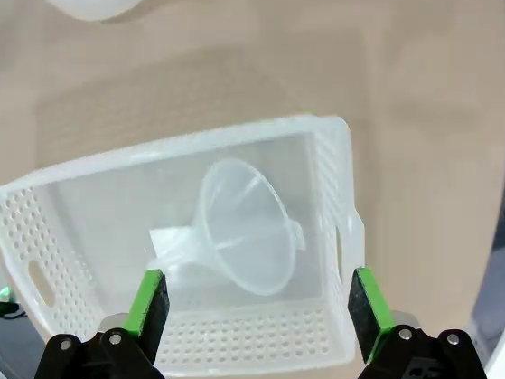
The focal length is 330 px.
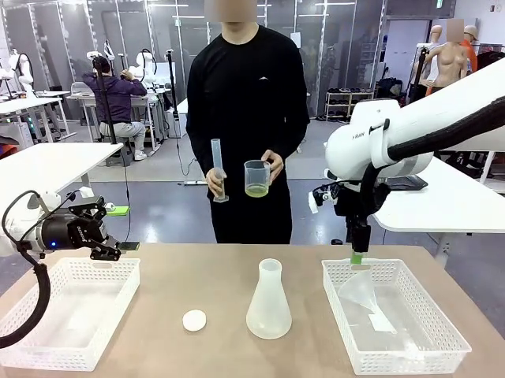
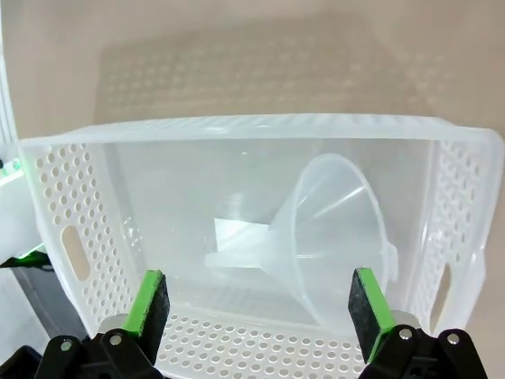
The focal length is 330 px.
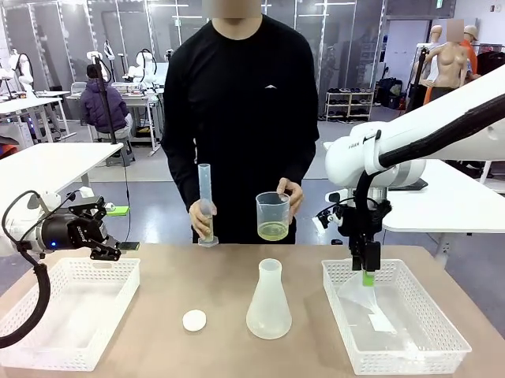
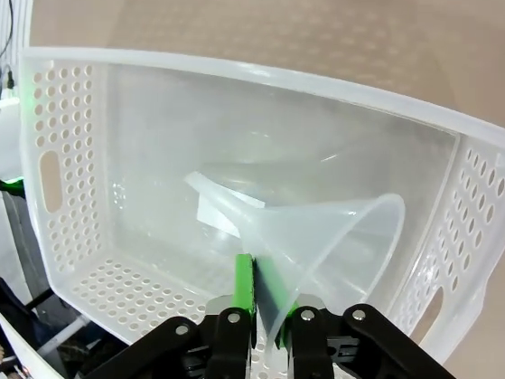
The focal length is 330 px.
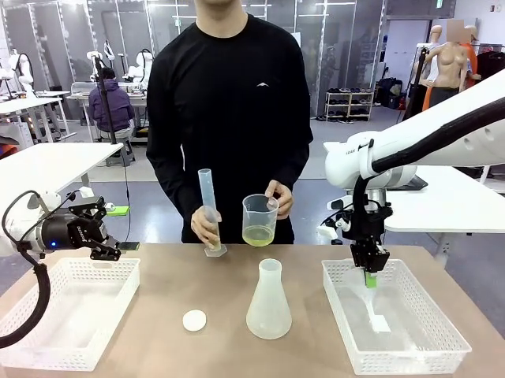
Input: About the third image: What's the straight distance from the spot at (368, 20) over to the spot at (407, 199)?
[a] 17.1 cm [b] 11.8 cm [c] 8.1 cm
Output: [b] 11.8 cm
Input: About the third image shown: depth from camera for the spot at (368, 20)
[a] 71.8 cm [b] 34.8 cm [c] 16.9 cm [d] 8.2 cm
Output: [c] 16.9 cm
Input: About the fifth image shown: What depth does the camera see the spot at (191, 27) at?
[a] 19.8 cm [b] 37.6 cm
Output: [a] 19.8 cm
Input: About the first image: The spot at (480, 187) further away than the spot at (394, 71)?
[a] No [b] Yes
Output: [b] Yes
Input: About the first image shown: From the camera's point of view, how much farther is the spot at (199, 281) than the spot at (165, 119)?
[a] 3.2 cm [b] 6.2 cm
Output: [b] 6.2 cm
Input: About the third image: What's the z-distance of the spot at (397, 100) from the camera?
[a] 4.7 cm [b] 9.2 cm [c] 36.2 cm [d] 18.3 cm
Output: [d] 18.3 cm
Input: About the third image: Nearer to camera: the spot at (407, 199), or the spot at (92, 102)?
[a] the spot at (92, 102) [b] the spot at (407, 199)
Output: [b] the spot at (407, 199)
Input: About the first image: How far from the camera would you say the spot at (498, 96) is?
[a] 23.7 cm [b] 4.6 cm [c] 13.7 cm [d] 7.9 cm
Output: [a] 23.7 cm
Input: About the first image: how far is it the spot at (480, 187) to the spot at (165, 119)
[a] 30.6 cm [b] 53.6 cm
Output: [a] 30.6 cm
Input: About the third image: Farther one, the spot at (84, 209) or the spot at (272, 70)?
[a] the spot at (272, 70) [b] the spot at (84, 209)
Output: [b] the spot at (84, 209)
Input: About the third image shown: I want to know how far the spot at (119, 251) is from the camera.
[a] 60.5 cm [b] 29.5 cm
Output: [b] 29.5 cm
